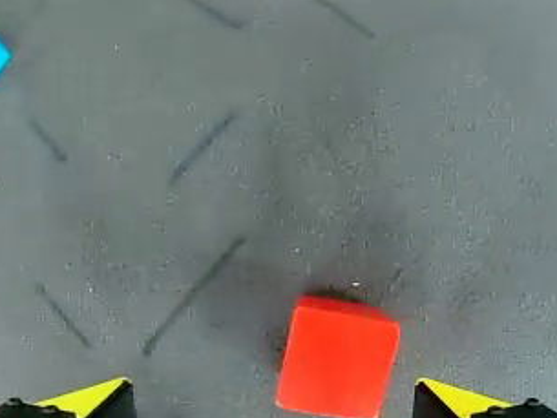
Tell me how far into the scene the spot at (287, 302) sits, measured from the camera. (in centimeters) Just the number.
13.0

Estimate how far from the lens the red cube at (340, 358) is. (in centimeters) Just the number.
9.7

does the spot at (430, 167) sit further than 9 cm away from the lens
yes

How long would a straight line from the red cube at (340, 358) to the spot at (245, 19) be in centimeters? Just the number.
12.8

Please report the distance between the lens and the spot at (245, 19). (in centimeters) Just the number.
14.1

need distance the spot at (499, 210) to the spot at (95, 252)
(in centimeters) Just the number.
15.4

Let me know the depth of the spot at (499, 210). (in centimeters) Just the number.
12.9

